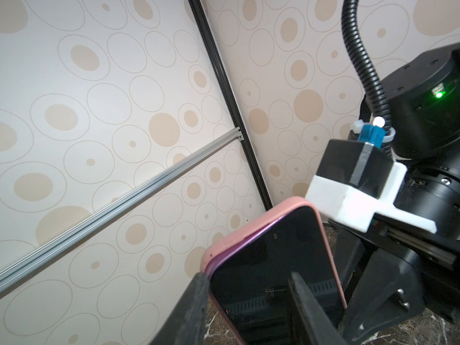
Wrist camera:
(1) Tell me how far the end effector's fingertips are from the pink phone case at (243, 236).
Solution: 0.8 inches.
